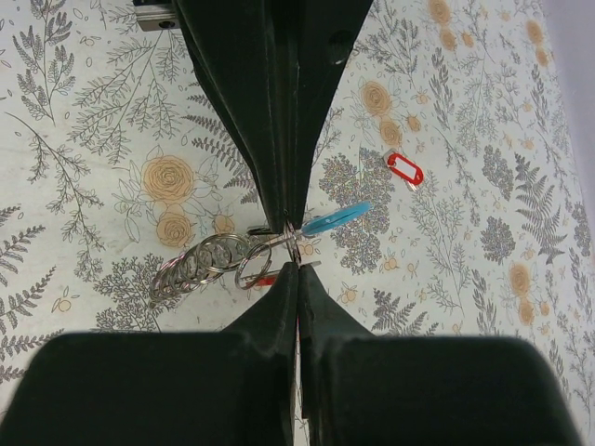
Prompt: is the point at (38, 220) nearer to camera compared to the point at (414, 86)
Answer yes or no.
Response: yes

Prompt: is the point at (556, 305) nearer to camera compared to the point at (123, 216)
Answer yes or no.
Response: no

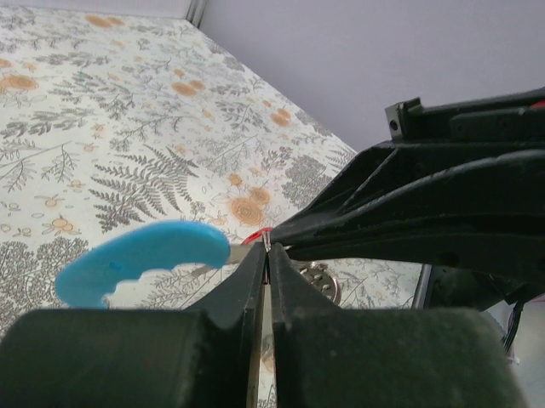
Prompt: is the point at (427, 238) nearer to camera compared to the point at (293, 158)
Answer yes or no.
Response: yes

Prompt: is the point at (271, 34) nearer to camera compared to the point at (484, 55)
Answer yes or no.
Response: no

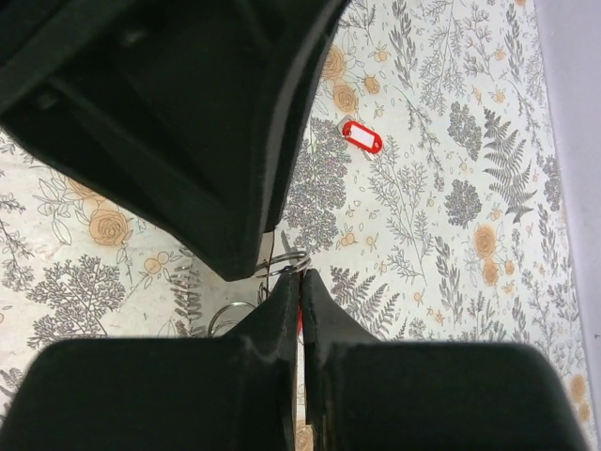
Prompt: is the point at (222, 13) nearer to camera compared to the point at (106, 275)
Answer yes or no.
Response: yes

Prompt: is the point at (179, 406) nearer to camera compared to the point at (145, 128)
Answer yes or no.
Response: yes

